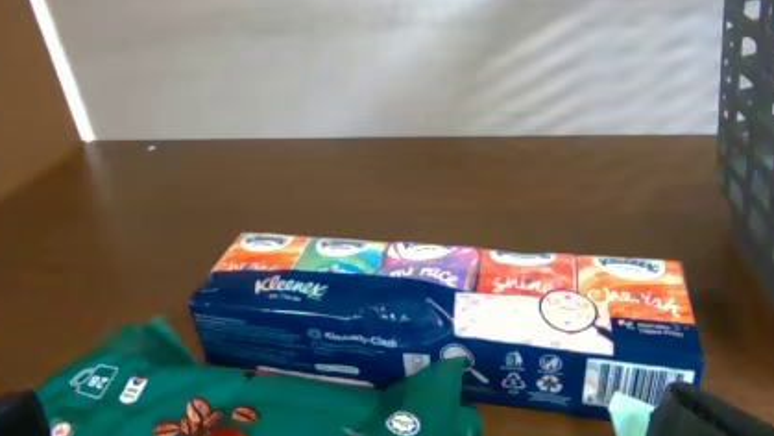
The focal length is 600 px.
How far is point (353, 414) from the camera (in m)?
0.248
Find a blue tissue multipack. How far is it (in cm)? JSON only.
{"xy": [566, 326], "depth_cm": 28.6}
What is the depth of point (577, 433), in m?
0.293
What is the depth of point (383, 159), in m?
0.601
